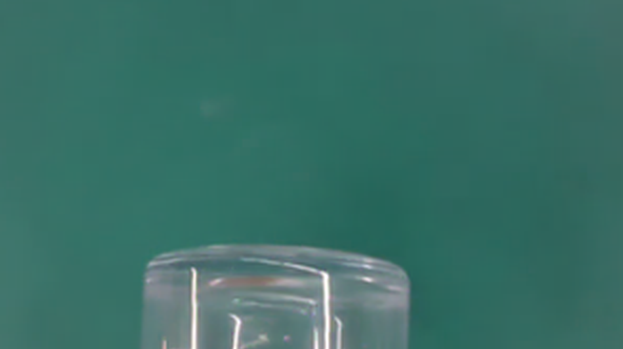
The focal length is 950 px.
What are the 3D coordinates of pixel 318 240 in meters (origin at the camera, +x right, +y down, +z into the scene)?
(0.003, 0.027, 0.382)

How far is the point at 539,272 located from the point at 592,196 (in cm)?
3.5

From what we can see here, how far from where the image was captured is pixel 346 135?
1.249ft

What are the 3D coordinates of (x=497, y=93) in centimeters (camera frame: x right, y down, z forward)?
(7.3, -3.2, 37.5)

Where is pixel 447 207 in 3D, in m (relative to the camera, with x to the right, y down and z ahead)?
(0.053, 0.013, 0.376)

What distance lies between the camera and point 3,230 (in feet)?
1.298

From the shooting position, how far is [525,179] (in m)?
0.373

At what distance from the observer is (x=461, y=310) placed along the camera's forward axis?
37.5 centimetres

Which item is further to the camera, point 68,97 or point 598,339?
point 68,97

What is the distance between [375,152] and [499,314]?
0.080m

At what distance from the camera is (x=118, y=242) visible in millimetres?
390

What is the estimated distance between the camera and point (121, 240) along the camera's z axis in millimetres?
390

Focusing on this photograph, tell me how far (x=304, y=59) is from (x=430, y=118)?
0.056 meters

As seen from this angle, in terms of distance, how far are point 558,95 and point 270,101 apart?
0.113 m

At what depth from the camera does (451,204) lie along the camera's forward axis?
37.6 cm

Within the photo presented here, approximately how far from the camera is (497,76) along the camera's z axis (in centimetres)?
37.5

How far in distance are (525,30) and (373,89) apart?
6.3 centimetres

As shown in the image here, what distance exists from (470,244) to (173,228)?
12.0cm

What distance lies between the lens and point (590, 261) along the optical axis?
14.58 inches
